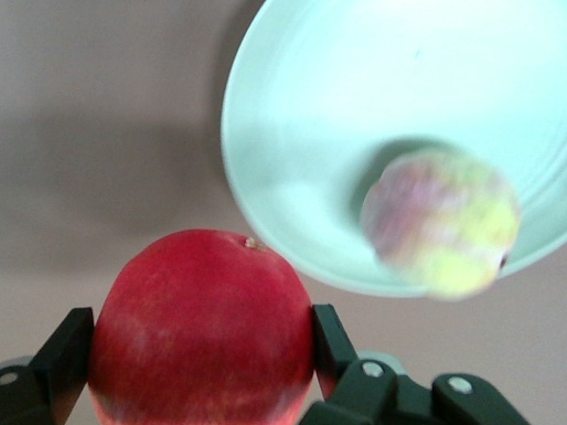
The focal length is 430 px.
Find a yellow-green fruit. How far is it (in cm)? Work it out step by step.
Position in the image: (442, 221)
Endpoints: (403, 277), (480, 163)
Size in the image = √((480 − 403)² + (277 − 163)²) = 138 px
Physical size ≈ 7.0 cm
Distance from the camera = focal length × physical size / size in the image = 430 × 7.0 / 138 = 21.8 cm
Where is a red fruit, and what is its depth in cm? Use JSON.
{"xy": [202, 321], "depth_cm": 11.7}
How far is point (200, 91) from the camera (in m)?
0.25
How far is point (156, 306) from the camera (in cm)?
12.2
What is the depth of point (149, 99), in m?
0.25
